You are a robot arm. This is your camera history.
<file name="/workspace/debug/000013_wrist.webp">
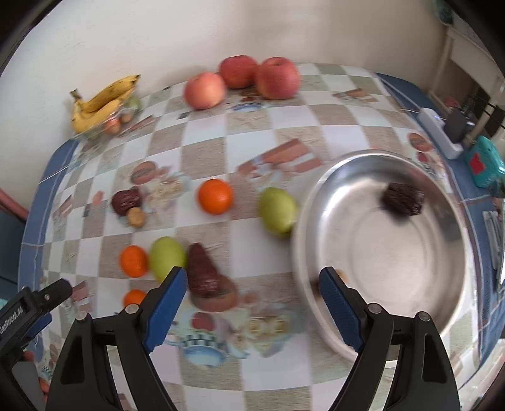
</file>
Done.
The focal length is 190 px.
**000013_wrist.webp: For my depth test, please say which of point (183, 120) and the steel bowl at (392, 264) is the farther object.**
point (183, 120)

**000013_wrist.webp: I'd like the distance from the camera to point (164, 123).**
292 millimetres

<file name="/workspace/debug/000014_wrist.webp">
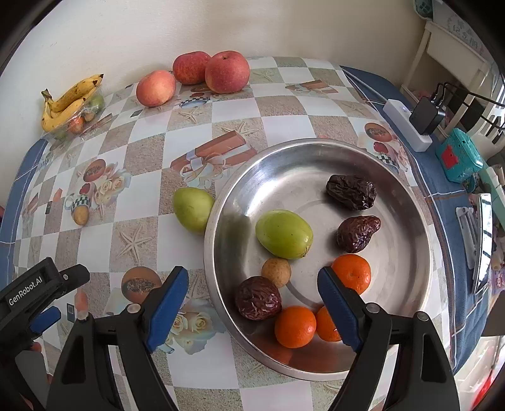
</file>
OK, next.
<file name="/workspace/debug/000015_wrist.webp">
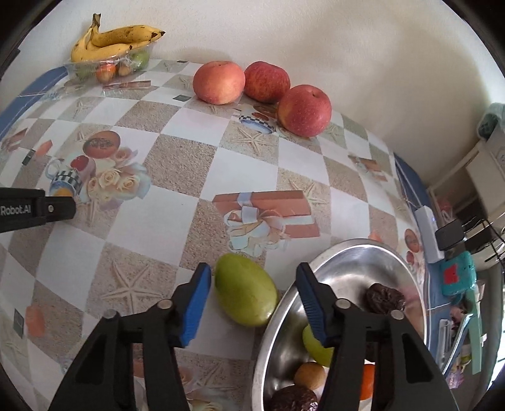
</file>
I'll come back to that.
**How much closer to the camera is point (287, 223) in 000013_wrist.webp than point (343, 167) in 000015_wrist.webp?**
79 millimetres

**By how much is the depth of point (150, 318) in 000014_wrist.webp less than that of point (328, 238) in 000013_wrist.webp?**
122 millimetres

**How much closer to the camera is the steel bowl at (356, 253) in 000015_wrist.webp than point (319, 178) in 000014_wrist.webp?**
47 millimetres

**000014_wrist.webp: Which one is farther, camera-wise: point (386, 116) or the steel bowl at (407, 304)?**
point (386, 116)

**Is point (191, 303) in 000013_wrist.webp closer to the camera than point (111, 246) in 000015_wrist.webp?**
nope

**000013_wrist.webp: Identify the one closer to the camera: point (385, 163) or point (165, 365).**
point (165, 365)

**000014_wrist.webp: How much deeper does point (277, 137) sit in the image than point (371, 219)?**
61 millimetres

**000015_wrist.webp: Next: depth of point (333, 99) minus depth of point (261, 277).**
214 millimetres

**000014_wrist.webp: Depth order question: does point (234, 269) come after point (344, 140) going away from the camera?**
nope

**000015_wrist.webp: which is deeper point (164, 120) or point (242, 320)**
point (164, 120)

